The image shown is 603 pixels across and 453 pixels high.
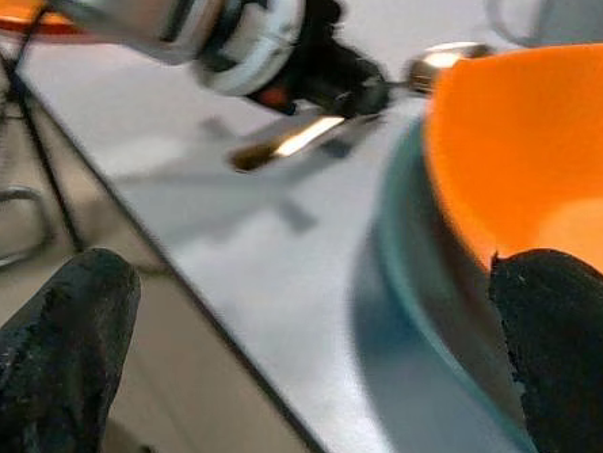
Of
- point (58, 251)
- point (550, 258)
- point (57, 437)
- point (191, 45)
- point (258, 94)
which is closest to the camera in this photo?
point (57, 437)

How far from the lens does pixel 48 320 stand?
0.07 metres

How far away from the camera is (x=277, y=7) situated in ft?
0.71

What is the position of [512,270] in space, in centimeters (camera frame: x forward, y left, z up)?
(9.3, -3.5, -0.7)

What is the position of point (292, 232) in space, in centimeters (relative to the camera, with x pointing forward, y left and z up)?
(24.7, 0.4, -0.3)

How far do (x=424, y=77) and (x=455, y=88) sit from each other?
0.11m

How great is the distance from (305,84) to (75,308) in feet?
0.66

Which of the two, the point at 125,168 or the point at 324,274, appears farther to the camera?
the point at 125,168

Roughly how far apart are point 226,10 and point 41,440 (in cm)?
17.9

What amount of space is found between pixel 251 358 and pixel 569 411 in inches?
5.52

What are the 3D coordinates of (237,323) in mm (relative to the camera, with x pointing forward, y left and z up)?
(214, 25, -38)

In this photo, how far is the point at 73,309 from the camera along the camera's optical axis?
0.07 m

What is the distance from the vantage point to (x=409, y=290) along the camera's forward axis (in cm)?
18.0

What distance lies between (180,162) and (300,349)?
0.13 metres

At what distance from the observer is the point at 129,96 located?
12.68 inches

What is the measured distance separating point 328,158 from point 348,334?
10.4 centimetres

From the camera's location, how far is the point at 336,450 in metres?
0.18

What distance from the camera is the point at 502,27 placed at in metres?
0.37

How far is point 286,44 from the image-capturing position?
0.22 meters

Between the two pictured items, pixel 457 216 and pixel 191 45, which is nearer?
pixel 457 216

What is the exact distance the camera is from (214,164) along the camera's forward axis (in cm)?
27.9

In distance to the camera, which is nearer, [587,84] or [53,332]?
[53,332]

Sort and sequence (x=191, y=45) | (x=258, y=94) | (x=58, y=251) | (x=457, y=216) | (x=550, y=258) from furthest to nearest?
(x=58, y=251) > (x=258, y=94) > (x=191, y=45) > (x=457, y=216) > (x=550, y=258)
